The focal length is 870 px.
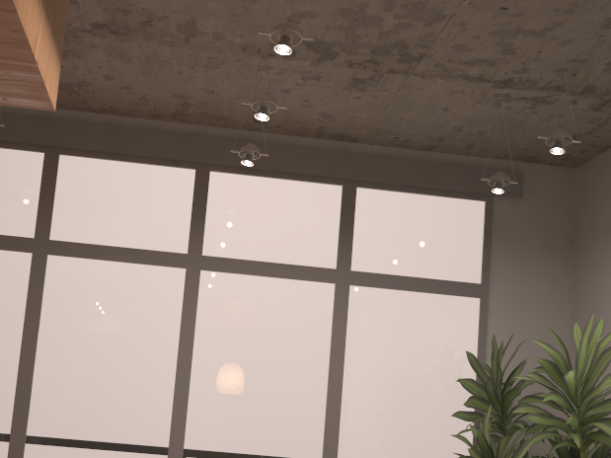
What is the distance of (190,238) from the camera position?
5.85 meters

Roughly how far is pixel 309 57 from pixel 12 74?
1.98 meters

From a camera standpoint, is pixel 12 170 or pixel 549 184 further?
pixel 549 184

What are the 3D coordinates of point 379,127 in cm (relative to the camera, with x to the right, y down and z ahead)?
(48, -66, 585)

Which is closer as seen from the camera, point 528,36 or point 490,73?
point 528,36

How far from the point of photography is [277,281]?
19.3ft

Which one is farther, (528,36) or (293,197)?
(293,197)

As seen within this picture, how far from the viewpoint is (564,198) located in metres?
6.34

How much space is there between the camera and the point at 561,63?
15.5ft

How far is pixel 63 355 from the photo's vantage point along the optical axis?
18.3 feet

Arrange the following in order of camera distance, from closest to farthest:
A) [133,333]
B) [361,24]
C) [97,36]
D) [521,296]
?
[361,24]
[97,36]
[133,333]
[521,296]

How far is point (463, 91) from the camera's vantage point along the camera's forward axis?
5156 mm

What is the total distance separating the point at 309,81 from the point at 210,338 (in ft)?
5.92

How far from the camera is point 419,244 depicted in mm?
6101

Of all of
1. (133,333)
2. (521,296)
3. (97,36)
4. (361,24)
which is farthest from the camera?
(521,296)

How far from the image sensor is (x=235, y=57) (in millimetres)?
4899

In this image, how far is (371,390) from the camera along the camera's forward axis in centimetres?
584

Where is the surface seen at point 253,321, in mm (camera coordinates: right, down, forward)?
(-352, 620, 5811)

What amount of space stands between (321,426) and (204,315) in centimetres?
108

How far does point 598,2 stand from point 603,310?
7.67ft

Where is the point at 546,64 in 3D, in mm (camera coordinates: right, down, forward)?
(1255, -852, 4736)

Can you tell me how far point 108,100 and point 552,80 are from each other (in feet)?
8.95

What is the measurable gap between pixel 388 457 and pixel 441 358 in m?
0.77
